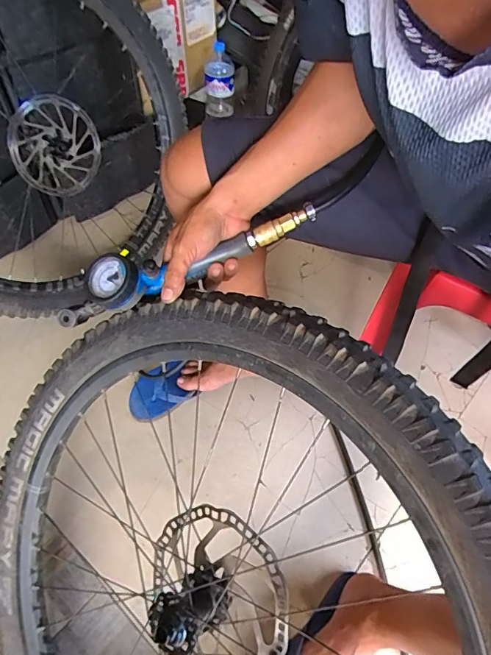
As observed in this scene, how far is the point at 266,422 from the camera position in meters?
0.897

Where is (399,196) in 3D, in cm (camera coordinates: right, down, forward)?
(17.8, -15.0, 51.0)

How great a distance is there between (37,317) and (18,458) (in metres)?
0.415

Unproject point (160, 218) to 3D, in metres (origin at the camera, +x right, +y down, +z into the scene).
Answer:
(-0.210, -0.270, 1.093)

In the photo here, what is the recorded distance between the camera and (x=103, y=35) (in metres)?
0.995

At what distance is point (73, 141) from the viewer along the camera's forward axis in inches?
33.71

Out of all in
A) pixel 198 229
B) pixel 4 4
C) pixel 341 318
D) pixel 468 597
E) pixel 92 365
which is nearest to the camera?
pixel 468 597

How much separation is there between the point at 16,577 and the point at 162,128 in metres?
0.914

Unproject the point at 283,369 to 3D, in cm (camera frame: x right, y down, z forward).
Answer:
(3.7, 4.0, 43.1)

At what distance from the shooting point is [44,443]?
0.610 meters

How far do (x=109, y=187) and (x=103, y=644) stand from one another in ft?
3.304

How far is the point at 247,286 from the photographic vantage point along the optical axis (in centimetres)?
69.9

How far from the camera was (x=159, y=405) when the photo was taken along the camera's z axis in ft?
2.941

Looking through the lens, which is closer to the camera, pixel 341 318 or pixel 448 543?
pixel 448 543

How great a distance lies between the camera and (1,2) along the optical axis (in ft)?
2.616

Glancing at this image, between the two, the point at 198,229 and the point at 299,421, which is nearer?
the point at 198,229

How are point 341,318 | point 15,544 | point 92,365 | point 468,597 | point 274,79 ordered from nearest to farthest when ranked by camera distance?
1. point 468,597
2. point 92,365
3. point 15,544
4. point 341,318
5. point 274,79

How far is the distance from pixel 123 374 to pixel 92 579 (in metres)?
0.398

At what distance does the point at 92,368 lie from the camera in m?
0.562

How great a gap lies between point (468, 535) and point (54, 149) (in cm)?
87.7

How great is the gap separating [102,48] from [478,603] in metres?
1.193

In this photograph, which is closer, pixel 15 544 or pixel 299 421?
pixel 15 544

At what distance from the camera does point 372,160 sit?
0.496 meters
